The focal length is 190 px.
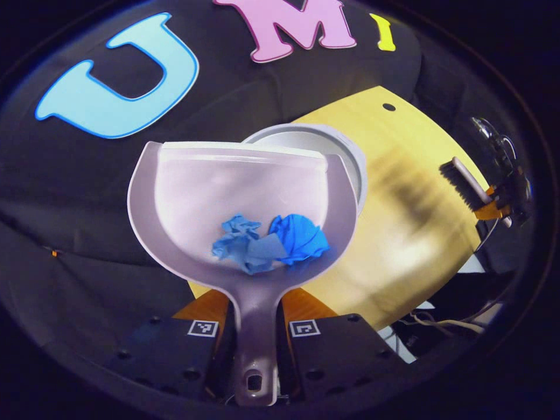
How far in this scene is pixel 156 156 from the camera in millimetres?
137

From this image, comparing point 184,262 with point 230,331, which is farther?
point 184,262

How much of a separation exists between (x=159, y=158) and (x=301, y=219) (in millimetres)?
145

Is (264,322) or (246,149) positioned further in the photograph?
(246,149)

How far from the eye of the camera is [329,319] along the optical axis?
0.246 ft

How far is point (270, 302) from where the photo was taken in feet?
0.348

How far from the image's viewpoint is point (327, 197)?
0.572 ft

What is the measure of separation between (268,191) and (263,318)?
0.115 meters

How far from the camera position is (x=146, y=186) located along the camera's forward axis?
0.126m

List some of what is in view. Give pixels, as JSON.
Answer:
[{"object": "bin", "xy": [346, 151]}]

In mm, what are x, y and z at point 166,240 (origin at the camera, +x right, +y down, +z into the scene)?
(-88, 27, 125)

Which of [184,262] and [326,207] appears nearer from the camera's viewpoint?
[184,262]

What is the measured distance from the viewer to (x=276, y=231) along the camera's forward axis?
0.155 metres

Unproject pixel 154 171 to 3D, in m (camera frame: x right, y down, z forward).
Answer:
(-0.111, -0.040, 0.137)

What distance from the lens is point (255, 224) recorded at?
0.152 metres

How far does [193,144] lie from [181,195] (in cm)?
5.4

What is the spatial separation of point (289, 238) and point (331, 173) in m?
0.084

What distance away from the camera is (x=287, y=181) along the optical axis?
0.551 ft
